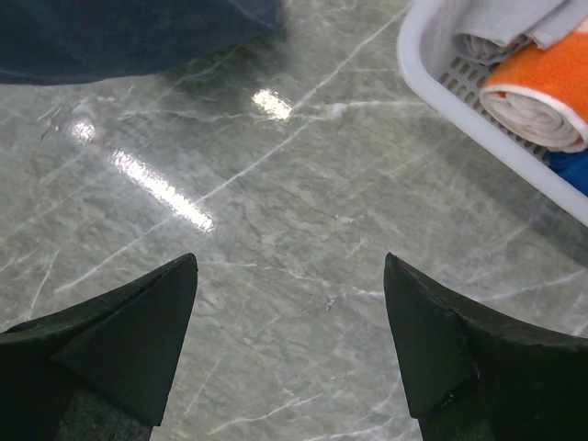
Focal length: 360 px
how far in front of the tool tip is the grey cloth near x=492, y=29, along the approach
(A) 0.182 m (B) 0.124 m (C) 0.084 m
(A)

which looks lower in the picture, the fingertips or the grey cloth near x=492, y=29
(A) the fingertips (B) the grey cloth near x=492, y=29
(A)

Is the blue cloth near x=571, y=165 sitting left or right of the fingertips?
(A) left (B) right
(B)

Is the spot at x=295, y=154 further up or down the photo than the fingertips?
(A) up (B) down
(A)

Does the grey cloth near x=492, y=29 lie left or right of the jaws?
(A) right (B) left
(A)

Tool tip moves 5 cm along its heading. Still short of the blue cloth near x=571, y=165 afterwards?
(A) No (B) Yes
(B)

